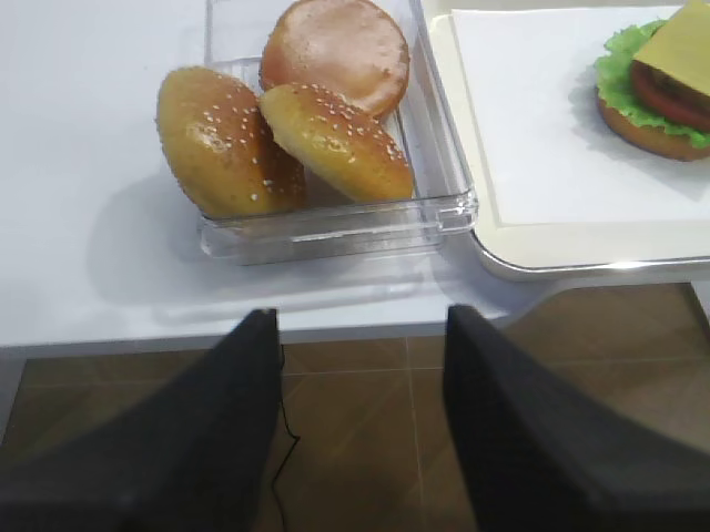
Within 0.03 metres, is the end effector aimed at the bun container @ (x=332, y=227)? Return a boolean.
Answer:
True
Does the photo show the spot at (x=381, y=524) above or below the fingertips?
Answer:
Below
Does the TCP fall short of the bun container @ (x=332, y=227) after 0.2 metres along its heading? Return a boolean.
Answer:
False
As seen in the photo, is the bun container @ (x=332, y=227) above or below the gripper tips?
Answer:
Above
